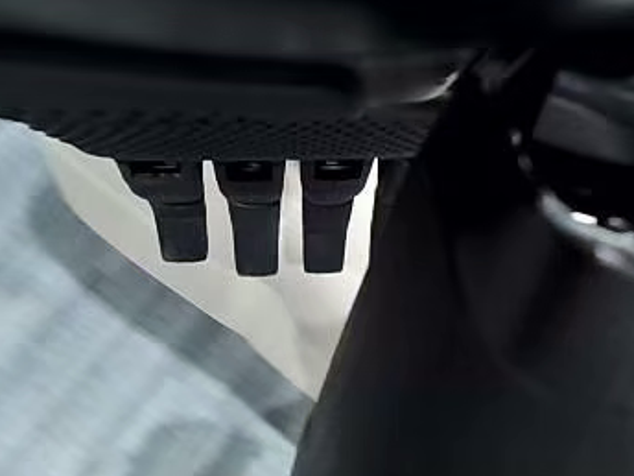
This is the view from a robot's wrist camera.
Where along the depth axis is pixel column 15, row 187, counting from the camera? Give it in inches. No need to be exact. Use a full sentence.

Along the camera's viewing axis, pixel column 15, row 187 is 25 in out.

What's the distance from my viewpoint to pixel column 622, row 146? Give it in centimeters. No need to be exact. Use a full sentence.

The distance from the camera to pixel column 622, row 146 is 6 cm.

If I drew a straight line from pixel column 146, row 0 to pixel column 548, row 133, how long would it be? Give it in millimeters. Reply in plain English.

Straight-line distance, pixel column 146, row 0 to pixel column 548, row 133: 44 mm.

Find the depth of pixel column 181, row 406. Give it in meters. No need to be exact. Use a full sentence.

In camera coordinates, pixel column 181, row 406 has a depth of 0.61 m.

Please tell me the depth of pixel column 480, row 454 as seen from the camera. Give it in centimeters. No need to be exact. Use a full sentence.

In camera coordinates, pixel column 480, row 454 has a depth of 7 cm.

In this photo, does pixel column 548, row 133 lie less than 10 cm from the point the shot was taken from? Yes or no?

yes

